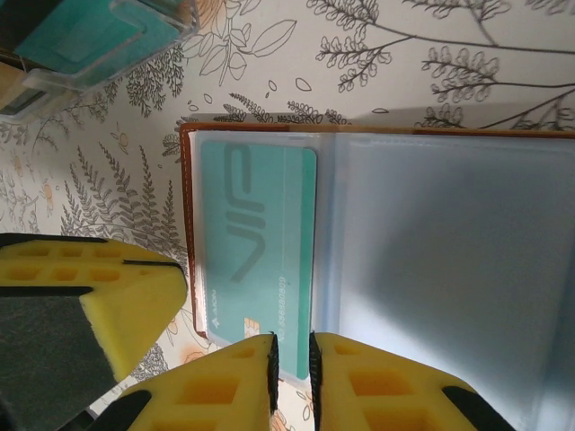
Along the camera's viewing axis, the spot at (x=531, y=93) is 8.2 cm out.
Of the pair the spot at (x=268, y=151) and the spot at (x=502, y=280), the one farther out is the spot at (x=268, y=151).
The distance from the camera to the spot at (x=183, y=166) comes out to 16.2 cm.
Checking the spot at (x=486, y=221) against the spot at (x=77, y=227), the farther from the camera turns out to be the spot at (x=77, y=227).
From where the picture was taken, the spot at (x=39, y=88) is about 18.9 cm away.
